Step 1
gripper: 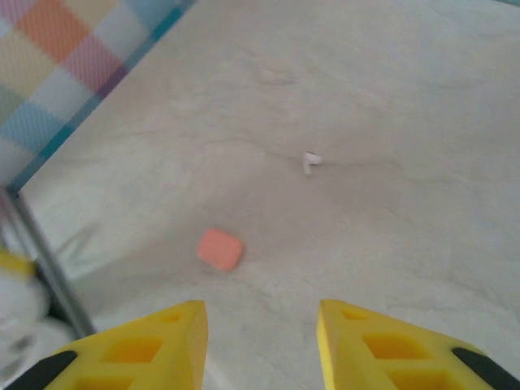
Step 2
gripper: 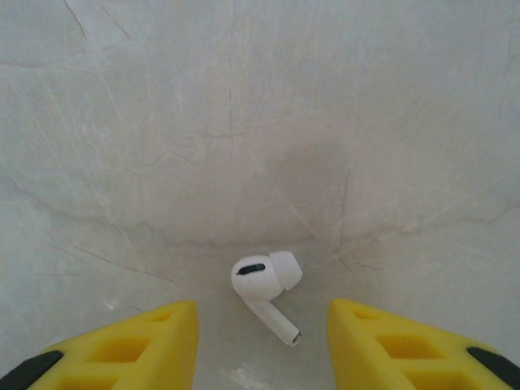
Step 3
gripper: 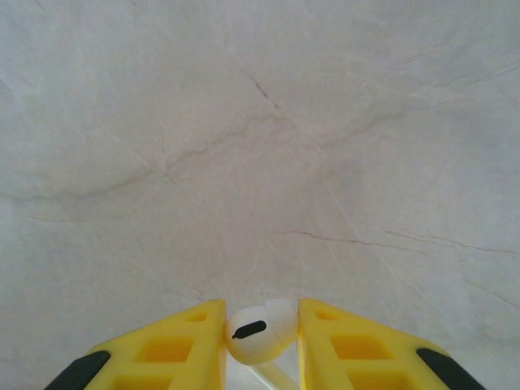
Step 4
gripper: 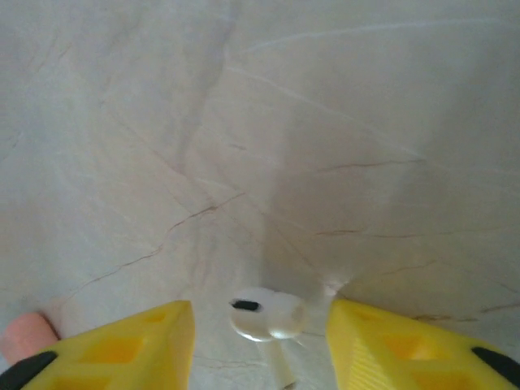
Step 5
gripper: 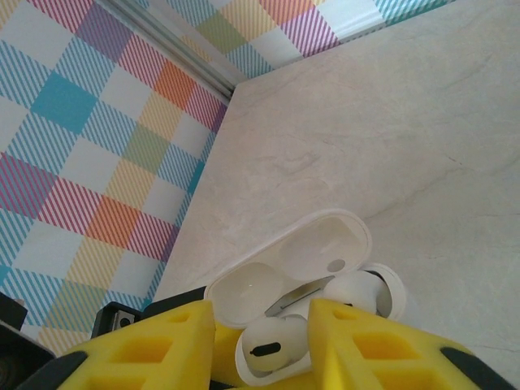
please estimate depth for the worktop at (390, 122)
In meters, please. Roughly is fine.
0.44
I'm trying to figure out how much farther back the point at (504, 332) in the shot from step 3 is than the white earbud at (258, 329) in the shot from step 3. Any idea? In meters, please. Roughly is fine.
0.05
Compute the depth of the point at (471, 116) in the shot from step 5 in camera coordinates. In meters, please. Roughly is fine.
0.36
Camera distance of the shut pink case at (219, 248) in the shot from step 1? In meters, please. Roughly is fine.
0.41
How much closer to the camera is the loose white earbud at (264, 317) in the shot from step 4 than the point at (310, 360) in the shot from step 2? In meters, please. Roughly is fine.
0.02
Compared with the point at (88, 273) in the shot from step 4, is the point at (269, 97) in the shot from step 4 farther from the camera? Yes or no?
No
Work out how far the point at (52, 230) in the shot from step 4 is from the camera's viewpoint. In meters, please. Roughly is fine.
0.17
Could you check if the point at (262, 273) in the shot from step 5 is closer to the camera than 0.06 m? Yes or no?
No
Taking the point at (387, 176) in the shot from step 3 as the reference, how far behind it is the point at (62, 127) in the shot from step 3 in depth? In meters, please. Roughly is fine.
0.04
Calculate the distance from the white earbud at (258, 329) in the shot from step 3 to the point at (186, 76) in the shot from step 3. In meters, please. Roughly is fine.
0.14
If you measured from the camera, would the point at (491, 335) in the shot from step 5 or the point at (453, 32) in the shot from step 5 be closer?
point at (491, 335) in the shot from step 5
